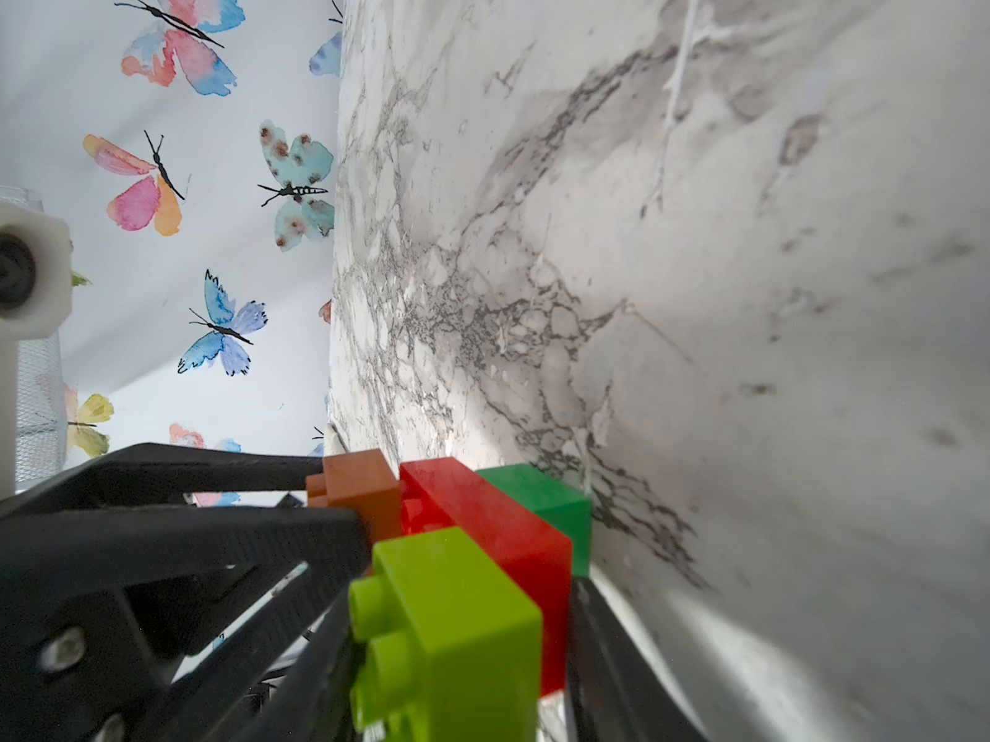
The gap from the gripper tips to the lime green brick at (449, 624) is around 0.04 meters.
